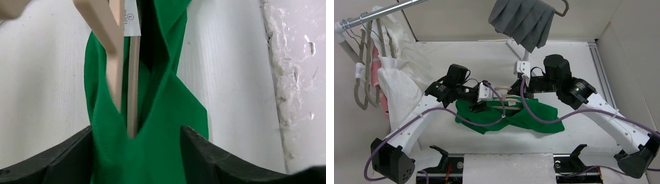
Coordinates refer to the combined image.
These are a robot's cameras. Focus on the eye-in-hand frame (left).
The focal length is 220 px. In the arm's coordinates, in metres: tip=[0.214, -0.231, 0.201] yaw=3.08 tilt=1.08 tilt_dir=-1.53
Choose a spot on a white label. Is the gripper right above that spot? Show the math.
White label: at (131, 17)
Going straight down, the gripper lands at: (163, 138)
Gap right in the picture ~ -0.003 m
Gap up in the picture ~ 0.083 m
Picture right, in the arm's axes = (cos(yaw), sin(yaw)) = (cos(3.08), sin(3.08)) = (-0.998, 0.062)
Picture up, in the arm's axes = (-sin(yaw), cos(yaw)) = (-0.062, -0.998)
Move = gap right * picture right + gap up * picture up = -0.003 * (-0.998, 0.062) + 0.083 * (-0.062, -0.998) = (-0.002, -0.083) m
Target = tip + move = (0.214, -0.231) + (-0.002, -0.083) = (0.212, -0.314) m
Length of the move = sqrt((-0.002)**2 + (-0.083)**2) = 0.083 m
Lined up (within 0.02 m)? 0.083 >= 0.02, so no
